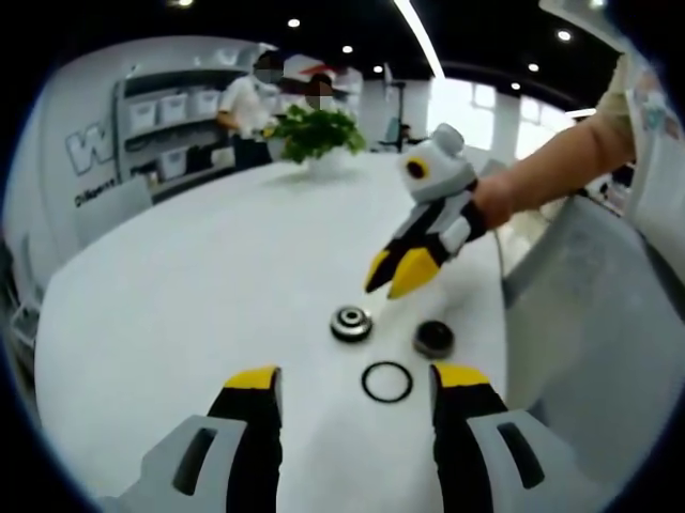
Q: i need the depth for point (204, 281)
A: Roughly 0.30 meters
Q: between the green plant near (313, 130) and point (339, 268) which is further from camera
A: The green plant near (313, 130)
Q: Which of the two, point (285, 309) or point (426, 87), is further from the camera?
A: Point (426, 87)
